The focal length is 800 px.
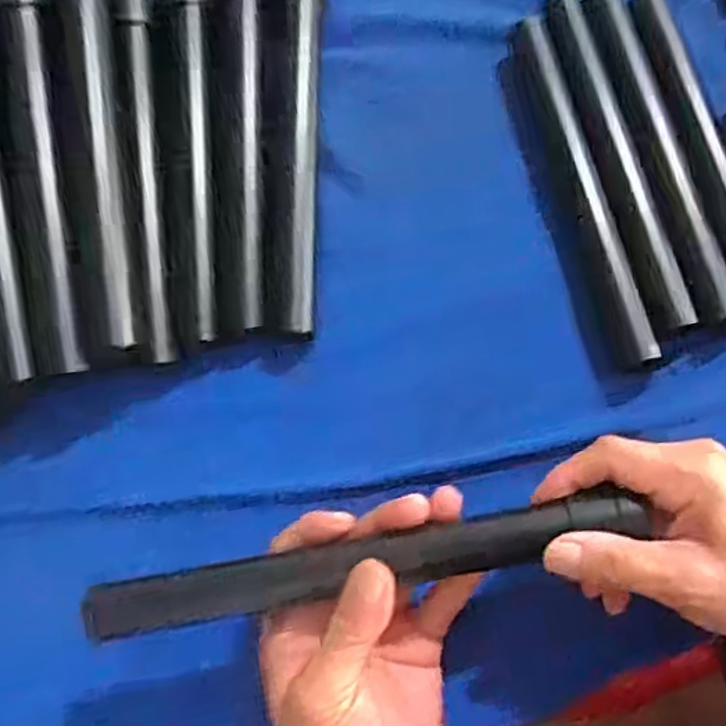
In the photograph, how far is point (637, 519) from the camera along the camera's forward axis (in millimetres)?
335

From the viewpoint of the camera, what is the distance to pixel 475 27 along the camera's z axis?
498 mm

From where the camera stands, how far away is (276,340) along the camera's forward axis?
1.494 ft

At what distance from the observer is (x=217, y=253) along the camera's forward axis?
1.548 ft

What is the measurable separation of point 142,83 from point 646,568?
39.7 centimetres

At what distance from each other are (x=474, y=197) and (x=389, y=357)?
0.107m

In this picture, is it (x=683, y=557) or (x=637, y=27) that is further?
(x=637, y=27)

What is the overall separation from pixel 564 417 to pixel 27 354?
0.284 meters

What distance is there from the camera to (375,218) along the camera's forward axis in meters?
0.471

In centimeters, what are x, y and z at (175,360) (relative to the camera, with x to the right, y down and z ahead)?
(-9.5, -0.1, 46.1)

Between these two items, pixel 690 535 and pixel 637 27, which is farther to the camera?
pixel 637 27

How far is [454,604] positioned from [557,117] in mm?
275

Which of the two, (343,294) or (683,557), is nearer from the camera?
(683,557)

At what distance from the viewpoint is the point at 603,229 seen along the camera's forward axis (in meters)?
0.427

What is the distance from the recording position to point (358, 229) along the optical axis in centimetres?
46.9

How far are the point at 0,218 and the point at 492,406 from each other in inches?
11.12

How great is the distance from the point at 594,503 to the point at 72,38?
0.381m

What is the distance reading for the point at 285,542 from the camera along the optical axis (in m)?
0.378

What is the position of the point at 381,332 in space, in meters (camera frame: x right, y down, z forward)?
(0.015, -0.017, 0.452)

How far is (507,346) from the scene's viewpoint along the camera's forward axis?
0.438 m

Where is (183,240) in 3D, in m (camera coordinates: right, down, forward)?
(-0.093, -0.068, 0.476)
